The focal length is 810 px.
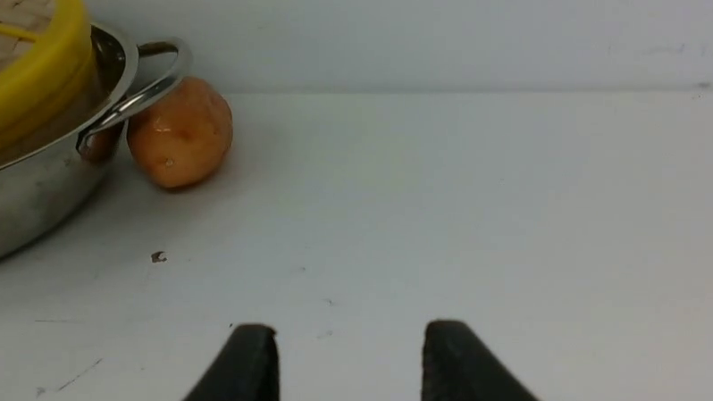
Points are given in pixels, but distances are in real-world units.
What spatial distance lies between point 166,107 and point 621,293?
0.799 feet

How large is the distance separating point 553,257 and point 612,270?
1.05 inches

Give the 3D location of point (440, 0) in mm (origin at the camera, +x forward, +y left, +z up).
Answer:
(520, -54, 129)

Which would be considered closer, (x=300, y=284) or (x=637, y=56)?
(x=300, y=284)

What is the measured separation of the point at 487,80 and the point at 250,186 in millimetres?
188

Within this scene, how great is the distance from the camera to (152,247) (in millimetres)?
417

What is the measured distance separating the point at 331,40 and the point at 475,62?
9.8 centimetres

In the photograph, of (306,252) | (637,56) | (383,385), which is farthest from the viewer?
(637,56)

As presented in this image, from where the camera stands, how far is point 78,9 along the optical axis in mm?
431

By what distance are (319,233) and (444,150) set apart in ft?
0.345

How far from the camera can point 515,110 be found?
1.692 ft

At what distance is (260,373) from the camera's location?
0.099 meters

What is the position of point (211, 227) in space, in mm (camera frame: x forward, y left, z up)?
(429, 77, -14)

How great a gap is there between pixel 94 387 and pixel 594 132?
313 mm

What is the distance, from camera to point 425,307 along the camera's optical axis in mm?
368

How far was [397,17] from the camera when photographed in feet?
1.742

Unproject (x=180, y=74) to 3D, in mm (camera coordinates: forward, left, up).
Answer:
(429, 95, 68)

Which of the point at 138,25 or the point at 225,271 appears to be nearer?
the point at 225,271

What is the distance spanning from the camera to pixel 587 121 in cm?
49.7

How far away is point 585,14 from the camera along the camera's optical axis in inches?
20.25

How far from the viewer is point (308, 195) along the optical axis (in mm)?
449

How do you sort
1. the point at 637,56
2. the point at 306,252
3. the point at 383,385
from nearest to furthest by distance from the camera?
the point at 383,385 → the point at 306,252 → the point at 637,56
